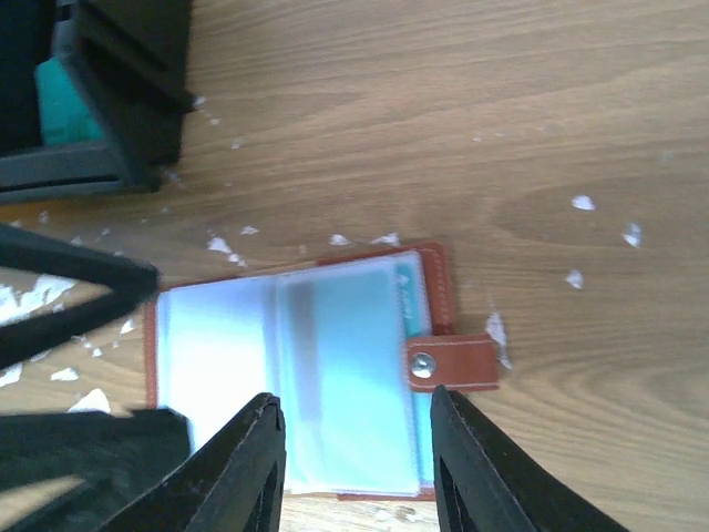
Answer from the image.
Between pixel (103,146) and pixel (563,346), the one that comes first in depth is pixel (563,346).
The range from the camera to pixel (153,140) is 21.8 cm.
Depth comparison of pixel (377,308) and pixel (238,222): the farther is pixel (238,222).
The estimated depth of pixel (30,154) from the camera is 21.4 cm.
